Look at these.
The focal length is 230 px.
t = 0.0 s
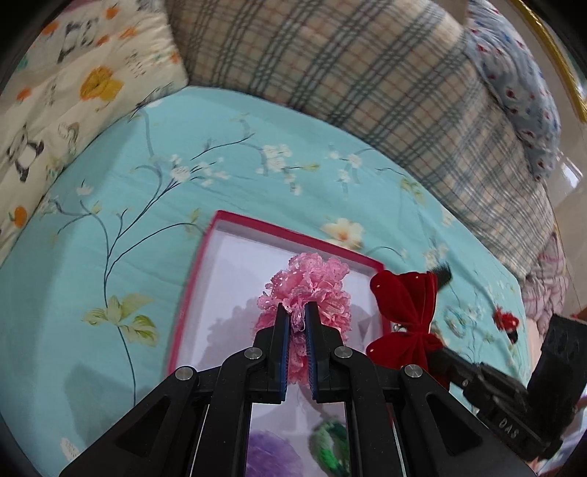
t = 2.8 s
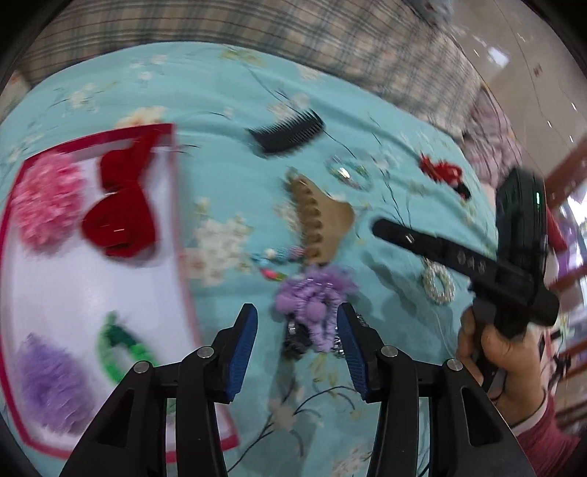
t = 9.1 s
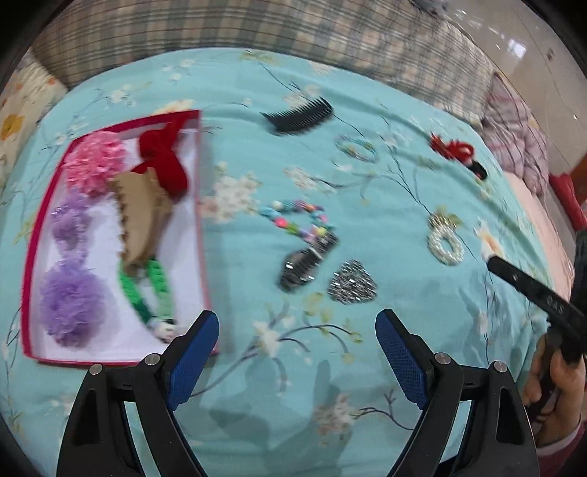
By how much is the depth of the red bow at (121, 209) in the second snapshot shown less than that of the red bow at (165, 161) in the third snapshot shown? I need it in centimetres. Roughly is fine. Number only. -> 6
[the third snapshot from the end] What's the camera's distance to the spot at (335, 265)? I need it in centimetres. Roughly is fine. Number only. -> 13
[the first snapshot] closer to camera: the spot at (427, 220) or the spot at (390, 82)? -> spot at (390, 82)
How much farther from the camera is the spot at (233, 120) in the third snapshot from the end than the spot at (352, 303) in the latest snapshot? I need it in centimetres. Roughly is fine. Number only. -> 11
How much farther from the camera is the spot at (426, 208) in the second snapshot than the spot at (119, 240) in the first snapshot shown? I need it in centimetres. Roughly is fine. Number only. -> 13
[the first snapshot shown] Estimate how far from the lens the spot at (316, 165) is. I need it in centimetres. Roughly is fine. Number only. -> 34
